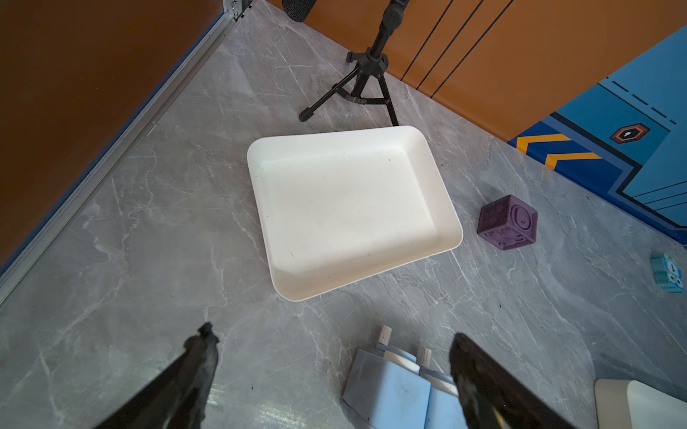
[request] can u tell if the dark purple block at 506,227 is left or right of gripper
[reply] My answer: right.
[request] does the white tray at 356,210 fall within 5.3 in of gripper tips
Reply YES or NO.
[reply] NO
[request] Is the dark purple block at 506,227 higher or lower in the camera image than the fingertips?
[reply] In the camera image, the dark purple block at 506,227 appears higher than the fingertips.
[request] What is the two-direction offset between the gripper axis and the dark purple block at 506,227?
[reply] Shift 0.257 m right and 0.096 m down.
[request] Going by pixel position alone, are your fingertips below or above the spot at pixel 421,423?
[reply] In the photo, the fingertips are above the spot at pixel 421,423.
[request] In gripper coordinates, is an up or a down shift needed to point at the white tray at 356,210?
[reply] Move down.
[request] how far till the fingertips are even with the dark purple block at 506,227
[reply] 0.252 m or so.
